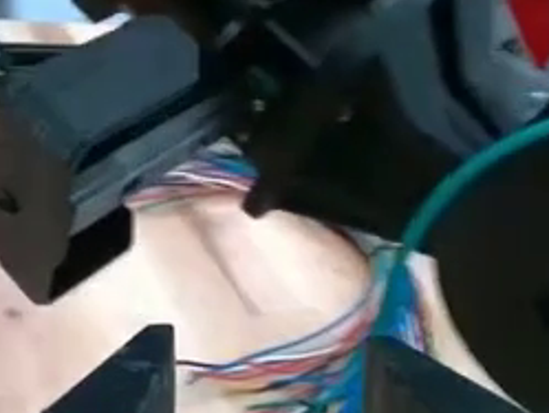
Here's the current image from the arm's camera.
Estimate how far pixel x=296, y=182 lies from pixel x=221, y=237 in the physical scene. The distance from pixel x=221, y=237 to pixel x=296, y=182 is 0.317 meters.
Estimate how far pixel x=234, y=199 lies from pixel x=252, y=36 in the physical scene. The distance from pixel x=252, y=36 to pixel x=234, y=199 is 0.386 meters.
Estimate how far pixel x=102, y=210 lies from pixel x=389, y=14 in the physical scene. The distance from pixel x=389, y=14 to pixel x=102, y=210 is 0.074 meters.
Pixel x=1, y=396 or pixel x=296, y=182: which one is nearer the camera? In the depth comparison of pixel x=1, y=396 and pixel x=296, y=182, the closer one is pixel x=296, y=182.
distance camera pixel x=389, y=14 The distance from the camera to pixel x=389, y=14 is 0.152 meters.
What's the z-distance of pixel x=102, y=210 from the camera? From the lens, pixel x=102, y=210 is about 0.121 meters away.
Which is the closer of the two, pixel x=252, y=36 or pixel x=234, y=199? Depth-wise, of pixel x=252, y=36 and pixel x=234, y=199, the nearer is pixel x=252, y=36.
